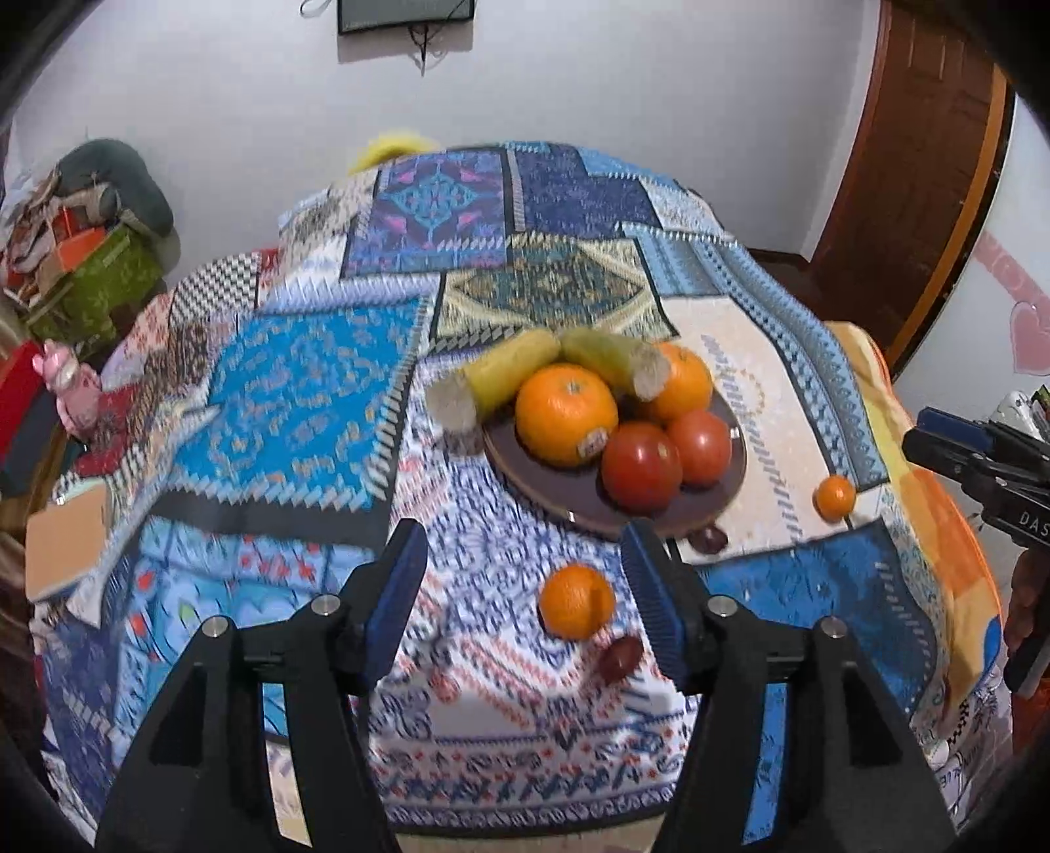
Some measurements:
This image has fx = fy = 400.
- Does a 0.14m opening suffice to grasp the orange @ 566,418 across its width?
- Yes
